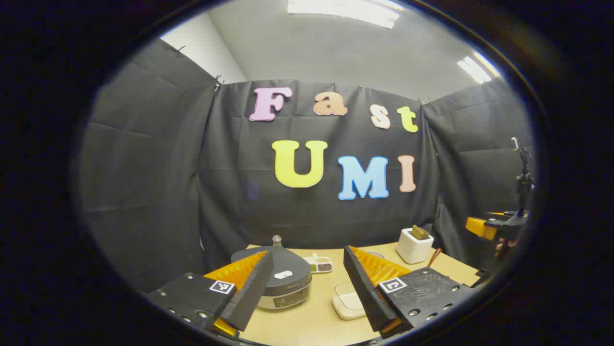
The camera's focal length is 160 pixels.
[request] i need the depth for the surface at [217, 128]
(Unit: meters) Round it. Just the number.
[reply] 0.92
[request] Which of these is closer to the viewer: the surface at [213, 175] or the surface at [407, 258]?
[reply] surface at [407, 258]
[request] Not the pixel distance, the real one: how far is the surface at [407, 258] from the surface at [312, 72] (meters)? Round it. Just the number.
[reply] 2.88
[request] What's the depth of the surface at [413, 130] in this frame (meters)? Round it. Just the number.
[reply] 1.04
[request] Check the photo: how much farther is the surface at [312, 72] than the surface at [427, 202] (meters)? Round it. Just the number.
[reply] 0.98
[request] How far does the surface at [394, 245] lie from the point of view of this shot (meters)? Round it. Just the number.
[reply] 0.86
